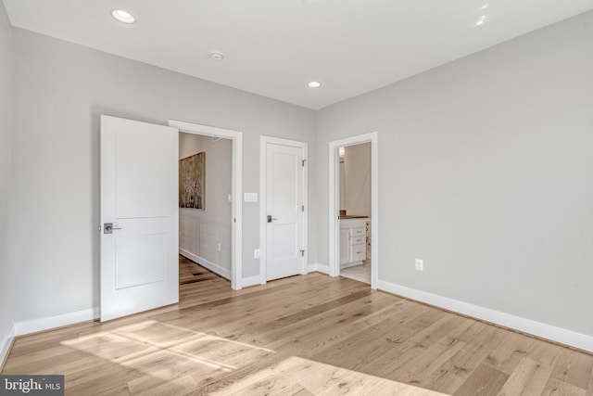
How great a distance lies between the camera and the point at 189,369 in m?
1.98

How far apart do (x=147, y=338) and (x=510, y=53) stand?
13.6 ft

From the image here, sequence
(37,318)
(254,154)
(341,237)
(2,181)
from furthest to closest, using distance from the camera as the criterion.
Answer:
(341,237) > (254,154) > (37,318) > (2,181)

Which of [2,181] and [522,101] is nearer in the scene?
[2,181]

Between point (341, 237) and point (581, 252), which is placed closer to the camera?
point (581, 252)

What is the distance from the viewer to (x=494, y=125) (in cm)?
273

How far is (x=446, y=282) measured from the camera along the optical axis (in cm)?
308

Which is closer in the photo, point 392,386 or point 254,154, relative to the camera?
point 392,386

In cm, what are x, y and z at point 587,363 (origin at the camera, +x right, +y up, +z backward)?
(213, -121, -207)

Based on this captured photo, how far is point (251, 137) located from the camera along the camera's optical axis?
3.93m

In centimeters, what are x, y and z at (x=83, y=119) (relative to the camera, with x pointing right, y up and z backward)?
(-207, 77, -275)

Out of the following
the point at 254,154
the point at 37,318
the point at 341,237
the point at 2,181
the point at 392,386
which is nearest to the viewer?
the point at 392,386

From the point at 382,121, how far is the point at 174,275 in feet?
10.4

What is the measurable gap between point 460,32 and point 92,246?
157 inches

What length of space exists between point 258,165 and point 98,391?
2.88 meters

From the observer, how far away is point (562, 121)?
2350 mm

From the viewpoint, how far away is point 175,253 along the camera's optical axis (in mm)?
3205

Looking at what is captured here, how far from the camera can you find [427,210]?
325 cm

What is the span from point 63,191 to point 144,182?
673mm

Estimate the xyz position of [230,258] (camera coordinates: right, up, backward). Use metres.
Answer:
(-0.96, -0.87, -4.10)

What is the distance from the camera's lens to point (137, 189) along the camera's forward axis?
292cm

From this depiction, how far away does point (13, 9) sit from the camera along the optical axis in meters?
2.23

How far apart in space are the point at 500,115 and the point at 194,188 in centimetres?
472
